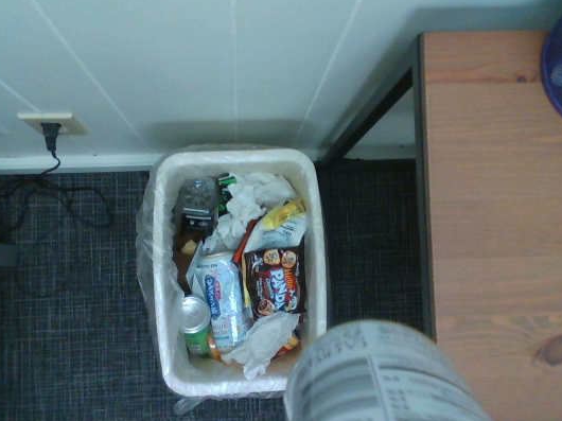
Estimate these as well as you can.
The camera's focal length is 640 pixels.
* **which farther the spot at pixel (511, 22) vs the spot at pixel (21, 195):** The spot at pixel (21, 195).
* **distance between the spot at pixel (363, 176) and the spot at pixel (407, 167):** 9.3 cm.
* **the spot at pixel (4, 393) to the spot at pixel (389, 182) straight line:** 81.7 cm.
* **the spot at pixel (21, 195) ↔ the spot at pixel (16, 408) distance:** 38.5 cm.
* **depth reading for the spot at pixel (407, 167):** 128.7 cm.
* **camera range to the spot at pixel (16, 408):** 114.4 cm.
